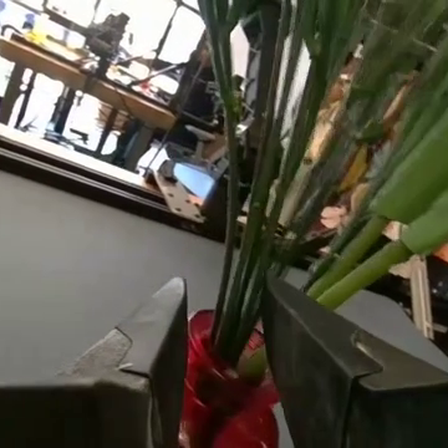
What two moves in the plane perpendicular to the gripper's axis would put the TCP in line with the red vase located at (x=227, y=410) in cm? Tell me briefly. Correction is 0.1 cm to the right and 3.3 cm down.
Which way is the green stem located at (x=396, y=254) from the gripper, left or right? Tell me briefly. My answer: right.
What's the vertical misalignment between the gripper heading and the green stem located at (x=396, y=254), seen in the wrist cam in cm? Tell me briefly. Should be 1.6 cm up.
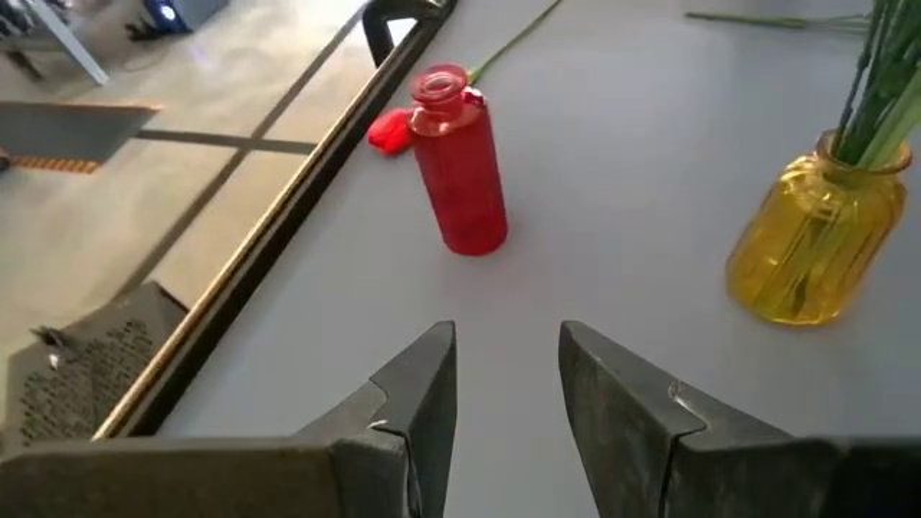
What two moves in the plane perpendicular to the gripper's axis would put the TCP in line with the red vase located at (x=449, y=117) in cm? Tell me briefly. Correction is 2.0 cm to the left and 4.3 cm up.
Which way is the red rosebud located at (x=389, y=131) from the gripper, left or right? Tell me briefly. My answer: left.
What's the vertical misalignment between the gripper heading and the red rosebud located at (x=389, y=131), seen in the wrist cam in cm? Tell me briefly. Should be 2.3 cm up.
